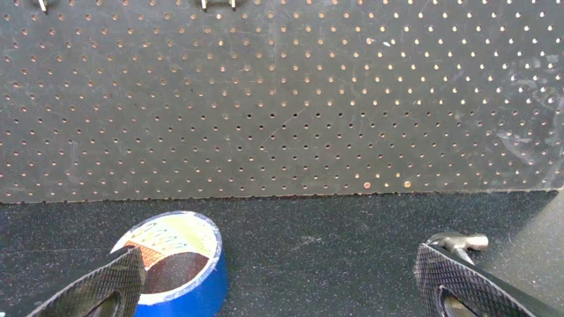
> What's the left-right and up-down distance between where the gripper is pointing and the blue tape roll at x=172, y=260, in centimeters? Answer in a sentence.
Centering the claw on the blue tape roll at x=172, y=260 means moving it 10.9 centimetres left and 14.6 centimetres down.
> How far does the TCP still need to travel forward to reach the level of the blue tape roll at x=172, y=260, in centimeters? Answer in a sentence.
Along the tool axis, the blue tape roll at x=172, y=260 sits beyond the tool tip by 12.8 centimetres.
